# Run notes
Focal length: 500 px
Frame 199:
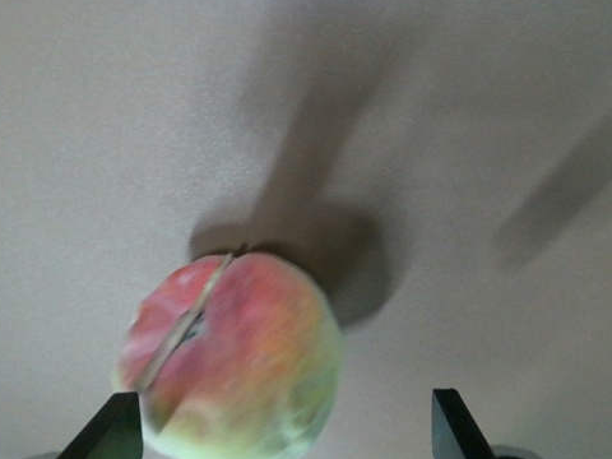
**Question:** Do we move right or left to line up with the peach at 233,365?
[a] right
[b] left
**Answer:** [b] left

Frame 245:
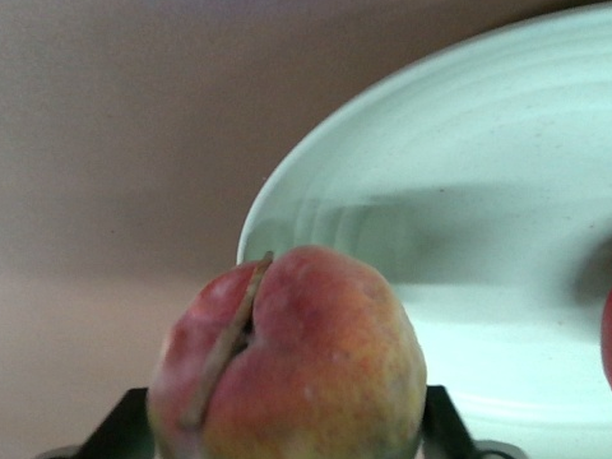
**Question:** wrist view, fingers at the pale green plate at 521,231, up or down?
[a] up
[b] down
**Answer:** [a] up

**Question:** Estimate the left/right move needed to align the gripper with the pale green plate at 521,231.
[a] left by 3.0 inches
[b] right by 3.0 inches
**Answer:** [b] right by 3.0 inches

